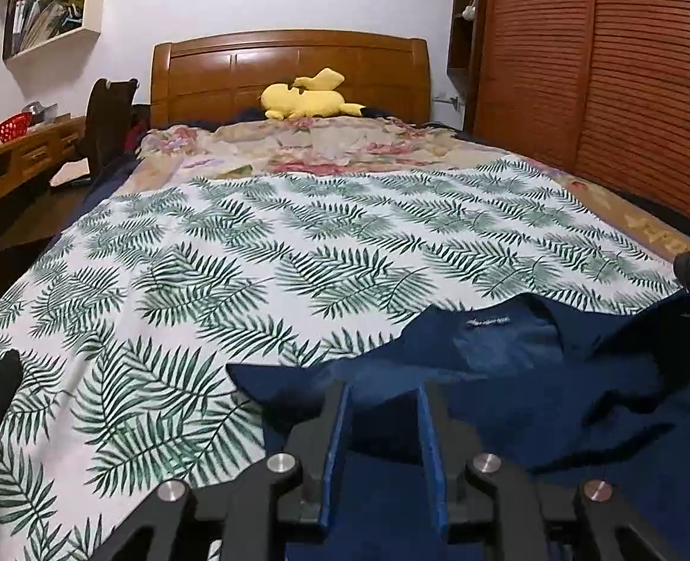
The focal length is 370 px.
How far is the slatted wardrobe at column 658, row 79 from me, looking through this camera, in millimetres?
roughly 627 millimetres
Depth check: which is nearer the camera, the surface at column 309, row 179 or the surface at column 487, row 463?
the surface at column 487, row 463
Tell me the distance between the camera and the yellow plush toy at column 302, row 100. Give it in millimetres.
roughly 1523 millimetres
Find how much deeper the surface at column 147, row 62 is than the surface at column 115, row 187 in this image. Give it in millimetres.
roughly 541 millimetres
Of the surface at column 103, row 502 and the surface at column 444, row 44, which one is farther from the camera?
the surface at column 444, row 44
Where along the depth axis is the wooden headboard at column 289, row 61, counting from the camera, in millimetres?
roughly 1582 millimetres
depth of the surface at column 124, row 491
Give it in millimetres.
roughly 197 millimetres
